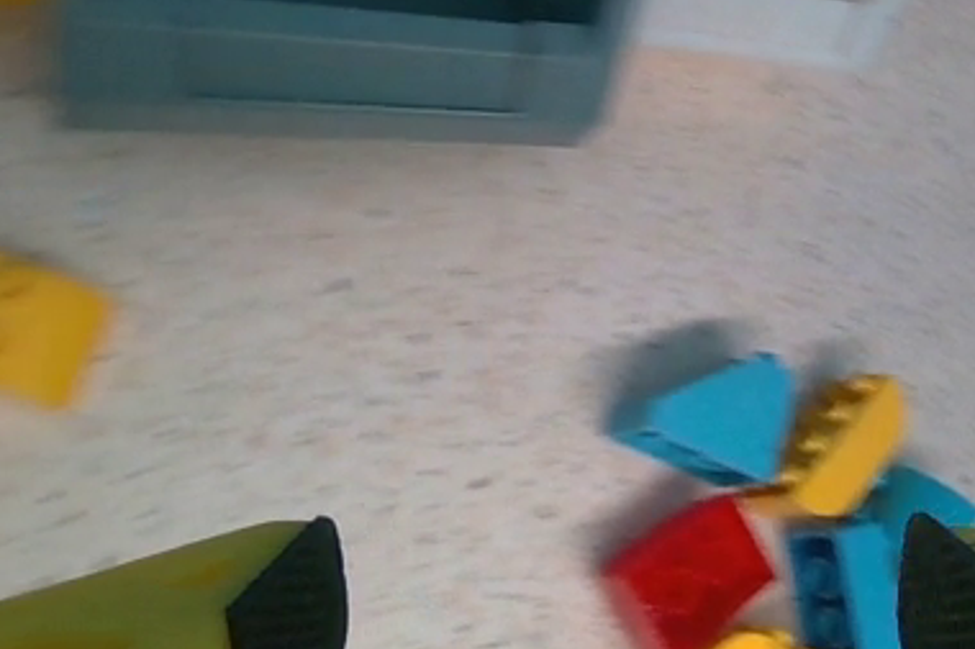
(1) How far ahead of the fingertips, along the gripper's axis, is the grey bin near (x=327, y=80)?
Solution: 18.7 cm
(2) How far must the end effector move forward until its tips are level with the red lego near (x=688, y=575)?
Solution: 15.5 cm
(3) In the image from the wrist camera, what shift lines the gripper up on the red lego near (x=688, y=575)?
Solution: right by 2.0 cm, down by 16.8 cm
(4) how much do we shift the wrist sideways to center the fingers on the grey bin near (x=327, y=80)
Solution: left by 8.1 cm
